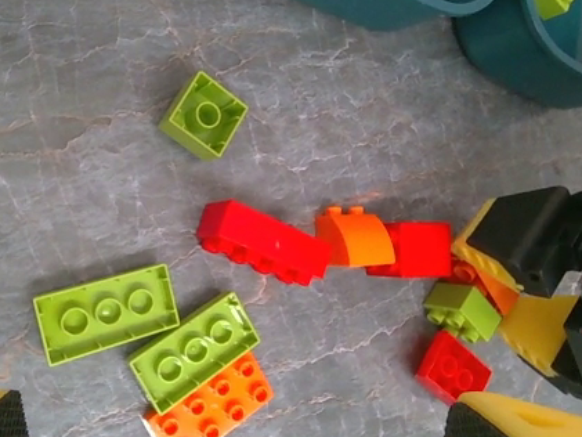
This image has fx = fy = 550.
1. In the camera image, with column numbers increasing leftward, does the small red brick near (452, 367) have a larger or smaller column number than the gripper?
Smaller.
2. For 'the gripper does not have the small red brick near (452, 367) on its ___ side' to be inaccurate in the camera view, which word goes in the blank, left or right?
Right.
